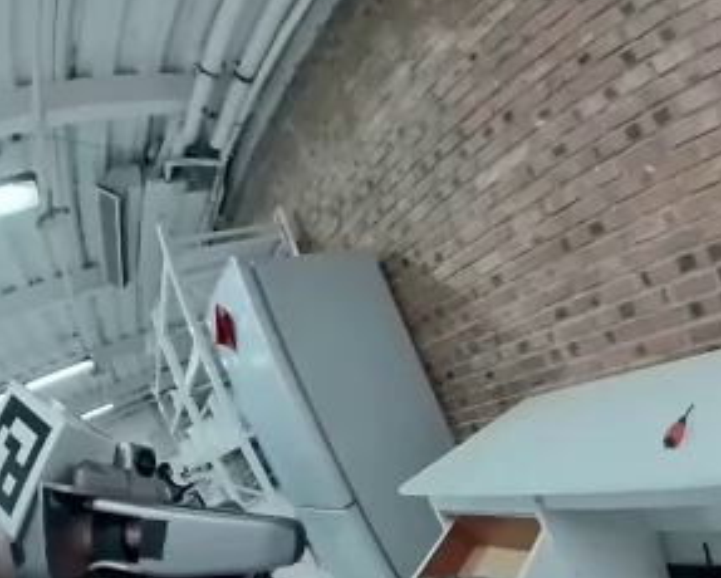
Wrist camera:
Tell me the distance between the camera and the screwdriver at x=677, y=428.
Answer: 39.8 centimetres
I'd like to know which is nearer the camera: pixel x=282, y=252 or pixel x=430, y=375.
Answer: pixel x=430, y=375
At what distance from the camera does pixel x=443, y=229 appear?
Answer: 136.4 centimetres
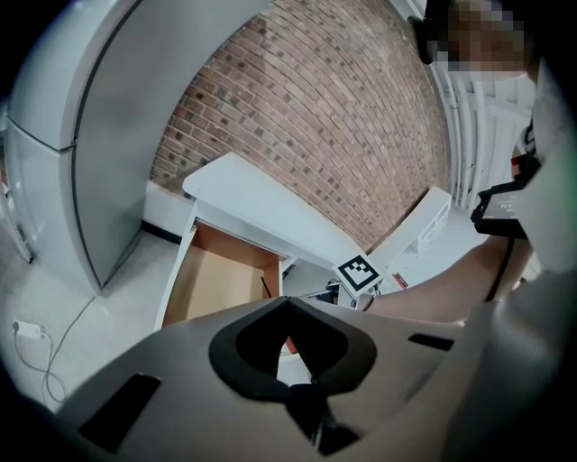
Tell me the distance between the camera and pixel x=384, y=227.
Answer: 143.0 centimetres
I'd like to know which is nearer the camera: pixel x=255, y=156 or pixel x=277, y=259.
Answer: pixel x=277, y=259
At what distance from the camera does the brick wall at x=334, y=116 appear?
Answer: 65.6 centimetres
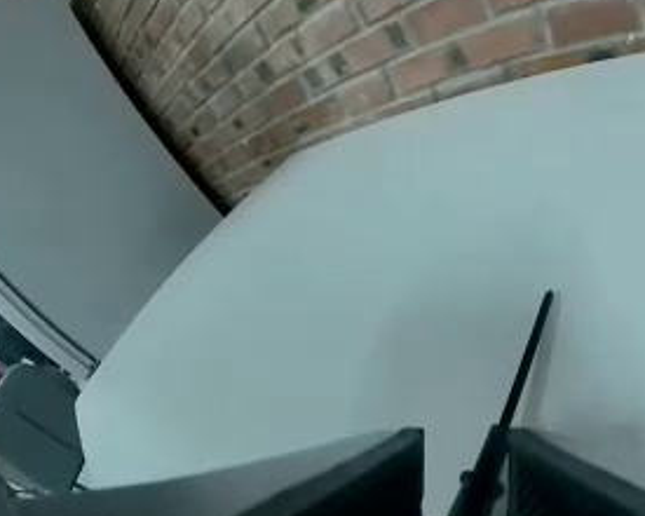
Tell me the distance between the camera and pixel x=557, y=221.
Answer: 17.9 centimetres
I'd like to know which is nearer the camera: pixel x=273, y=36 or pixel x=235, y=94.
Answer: pixel x=273, y=36
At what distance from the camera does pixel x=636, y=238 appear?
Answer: 13.2 centimetres
